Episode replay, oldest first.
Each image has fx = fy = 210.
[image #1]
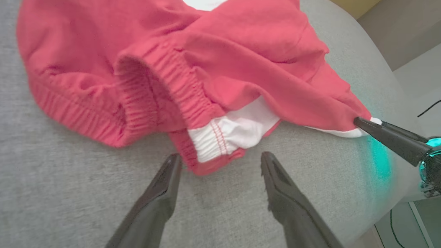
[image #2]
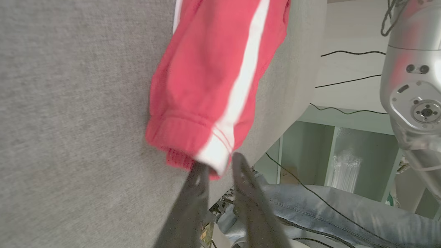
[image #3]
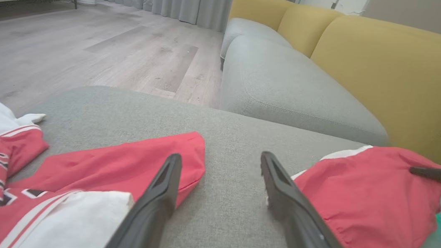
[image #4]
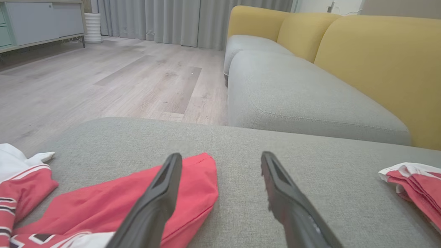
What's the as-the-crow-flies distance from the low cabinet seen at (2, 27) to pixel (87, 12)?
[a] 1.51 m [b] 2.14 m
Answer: a
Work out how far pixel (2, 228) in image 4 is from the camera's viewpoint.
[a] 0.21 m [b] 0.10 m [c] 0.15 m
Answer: c
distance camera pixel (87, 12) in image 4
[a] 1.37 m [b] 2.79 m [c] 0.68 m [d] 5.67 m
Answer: b
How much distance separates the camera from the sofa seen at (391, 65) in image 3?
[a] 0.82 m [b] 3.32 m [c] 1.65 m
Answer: a
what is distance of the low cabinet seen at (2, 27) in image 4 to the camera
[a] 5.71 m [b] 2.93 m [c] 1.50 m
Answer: c
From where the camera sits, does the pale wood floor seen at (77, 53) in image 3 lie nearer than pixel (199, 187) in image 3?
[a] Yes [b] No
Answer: b
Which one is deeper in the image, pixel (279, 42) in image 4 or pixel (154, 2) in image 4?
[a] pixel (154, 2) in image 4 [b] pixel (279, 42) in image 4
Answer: a
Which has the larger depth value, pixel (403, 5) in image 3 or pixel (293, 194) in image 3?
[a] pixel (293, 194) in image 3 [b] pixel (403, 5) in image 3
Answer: b
